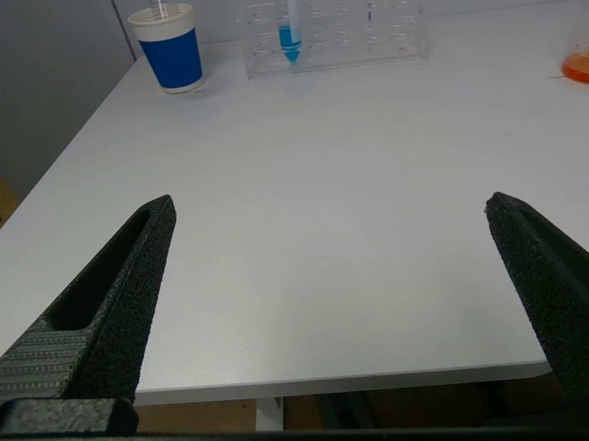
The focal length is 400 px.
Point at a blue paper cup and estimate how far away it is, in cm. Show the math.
Pixel: (165, 34)
Edges: (146, 55), (197, 42)
Size in pixels = √((197 − 146)² + (55 − 42)²) = 53 px
Physical size ≈ 6.4 cm
Distance from the camera = focal length × physical size ÷ size in pixels = 400 × 6.4 ÷ 53 = 48.3 cm
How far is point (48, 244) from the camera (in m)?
0.325
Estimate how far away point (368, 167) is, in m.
0.349
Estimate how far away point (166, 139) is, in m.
0.429
